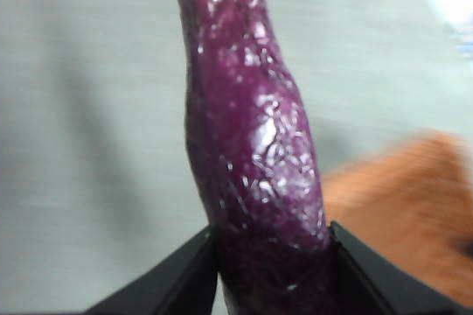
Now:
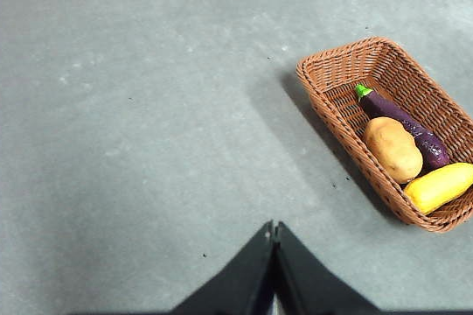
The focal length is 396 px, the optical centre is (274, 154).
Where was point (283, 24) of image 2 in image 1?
hidden
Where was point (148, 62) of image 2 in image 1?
[104, 69]
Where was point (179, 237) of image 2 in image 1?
out of view
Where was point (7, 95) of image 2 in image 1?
out of view
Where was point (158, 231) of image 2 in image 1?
out of view
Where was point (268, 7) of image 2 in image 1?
hidden
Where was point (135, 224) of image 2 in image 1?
out of view
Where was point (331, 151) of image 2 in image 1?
hidden
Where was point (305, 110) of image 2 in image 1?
hidden
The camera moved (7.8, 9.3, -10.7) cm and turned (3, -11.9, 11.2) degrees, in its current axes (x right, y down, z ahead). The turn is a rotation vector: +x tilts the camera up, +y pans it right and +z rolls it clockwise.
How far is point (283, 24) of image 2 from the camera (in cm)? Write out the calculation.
In image 1: hidden, so can't triangulate
Depth ≈ 70.0 cm
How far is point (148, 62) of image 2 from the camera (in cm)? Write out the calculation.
In image 1: (104, 69)
Lens distortion: small
Without the rotation = (104, 69) rotated by (-3, 11.9, -11.2) degrees = (185, 120)
Disparity in y = 120 − 62 = 58 px
Pixels from centre = 120 − 154 = -34 px
Depth = (focal length × move down − pixels from centre × move ahead) ÷ disparity = (396 × 9.3 − (-34) × (-10.7)) ÷ 58 = (3682.8 − 363.8) ÷ 58 = 3319 ÷ 58 = 57.2 cm
